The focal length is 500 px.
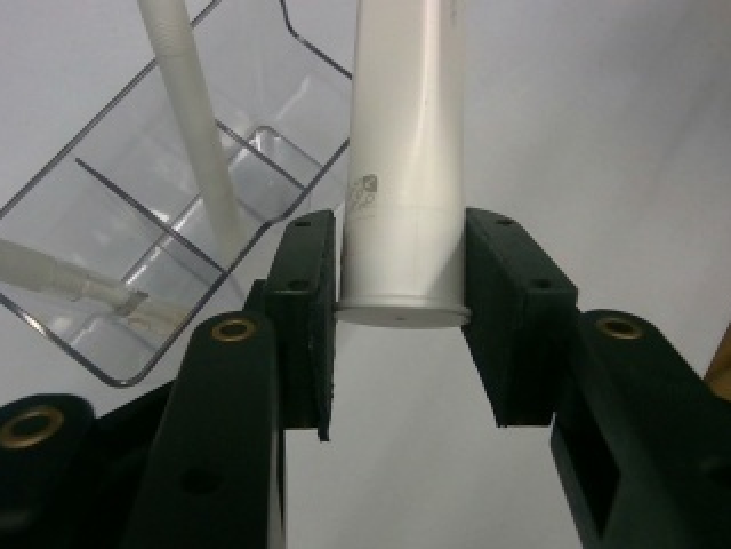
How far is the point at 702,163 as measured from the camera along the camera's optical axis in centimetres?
30.0

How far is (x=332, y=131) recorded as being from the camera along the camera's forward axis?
0.27 m

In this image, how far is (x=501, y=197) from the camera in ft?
0.91

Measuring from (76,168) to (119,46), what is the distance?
146 mm

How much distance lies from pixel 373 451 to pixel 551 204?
0.545 ft

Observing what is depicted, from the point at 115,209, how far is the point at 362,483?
16.3 centimetres

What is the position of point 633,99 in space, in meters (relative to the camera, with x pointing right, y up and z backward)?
(0.164, 0.107, -0.302)

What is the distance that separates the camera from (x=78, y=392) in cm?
22.7

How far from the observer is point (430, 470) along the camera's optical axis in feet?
0.79

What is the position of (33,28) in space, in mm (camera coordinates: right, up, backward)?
(-173, 128, -257)

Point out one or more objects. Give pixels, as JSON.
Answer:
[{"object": "thick white tube", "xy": [403, 172]}]

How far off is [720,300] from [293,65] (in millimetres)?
278

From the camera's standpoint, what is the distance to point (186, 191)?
227mm

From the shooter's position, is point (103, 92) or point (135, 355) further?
point (103, 92)

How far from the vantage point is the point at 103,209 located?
0.18 m

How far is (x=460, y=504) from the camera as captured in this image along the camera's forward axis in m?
0.24

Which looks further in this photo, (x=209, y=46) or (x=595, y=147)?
(x=595, y=147)

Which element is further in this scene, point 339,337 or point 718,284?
point 718,284
